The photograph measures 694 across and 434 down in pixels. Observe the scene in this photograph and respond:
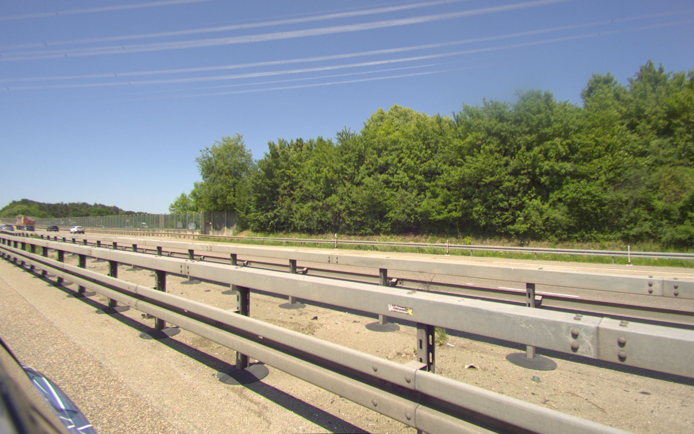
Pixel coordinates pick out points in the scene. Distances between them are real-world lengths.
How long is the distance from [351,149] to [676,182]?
2590 cm

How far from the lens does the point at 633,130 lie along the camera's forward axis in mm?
28314

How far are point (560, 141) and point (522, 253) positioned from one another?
9.53 metres

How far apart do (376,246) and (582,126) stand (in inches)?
717

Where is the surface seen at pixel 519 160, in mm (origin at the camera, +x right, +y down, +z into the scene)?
(13632, -4165, 27669)

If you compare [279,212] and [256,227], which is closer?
[279,212]

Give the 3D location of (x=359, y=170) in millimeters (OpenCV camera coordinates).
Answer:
(1925, -4650, 38148)

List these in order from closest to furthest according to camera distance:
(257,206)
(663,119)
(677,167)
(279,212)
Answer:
(677,167)
(663,119)
(279,212)
(257,206)

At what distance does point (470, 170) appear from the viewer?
29.8m

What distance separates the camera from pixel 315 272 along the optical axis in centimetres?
1237

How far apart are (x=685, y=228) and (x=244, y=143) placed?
155ft

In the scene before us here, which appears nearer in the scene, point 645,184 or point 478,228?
point 645,184

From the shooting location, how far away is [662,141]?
25172 millimetres

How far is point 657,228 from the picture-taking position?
23.6m

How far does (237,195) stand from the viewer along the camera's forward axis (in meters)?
47.9

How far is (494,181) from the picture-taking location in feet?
89.4

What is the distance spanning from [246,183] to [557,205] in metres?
35.3

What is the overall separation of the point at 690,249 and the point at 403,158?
2135cm

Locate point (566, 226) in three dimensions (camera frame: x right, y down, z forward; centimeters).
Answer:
(1619, 78, 2599)

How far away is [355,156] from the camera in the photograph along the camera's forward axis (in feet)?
124

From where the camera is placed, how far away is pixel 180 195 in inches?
2422

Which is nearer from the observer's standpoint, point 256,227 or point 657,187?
point 657,187

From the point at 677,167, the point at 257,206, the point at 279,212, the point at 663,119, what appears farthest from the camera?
the point at 257,206
